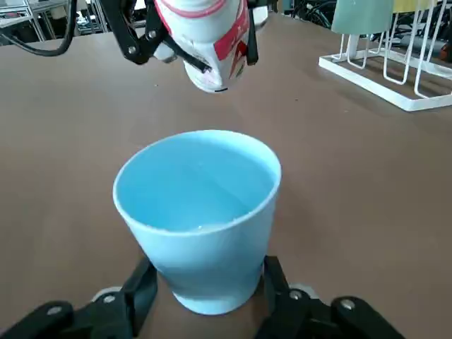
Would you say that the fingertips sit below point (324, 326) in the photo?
no
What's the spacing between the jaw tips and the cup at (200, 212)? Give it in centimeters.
3.7 cm
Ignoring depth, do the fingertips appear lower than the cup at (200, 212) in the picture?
yes
